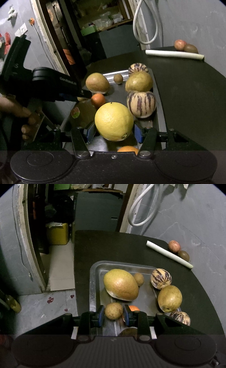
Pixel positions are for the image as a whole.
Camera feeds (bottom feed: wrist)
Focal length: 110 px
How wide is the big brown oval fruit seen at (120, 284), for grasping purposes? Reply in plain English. 67 mm, roughly.
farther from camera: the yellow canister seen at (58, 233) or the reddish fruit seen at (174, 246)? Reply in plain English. That would be the yellow canister.
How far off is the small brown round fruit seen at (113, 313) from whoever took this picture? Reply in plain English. Roughly 158 mm.
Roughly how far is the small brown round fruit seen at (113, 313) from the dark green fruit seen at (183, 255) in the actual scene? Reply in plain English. My estimate is 423 mm.
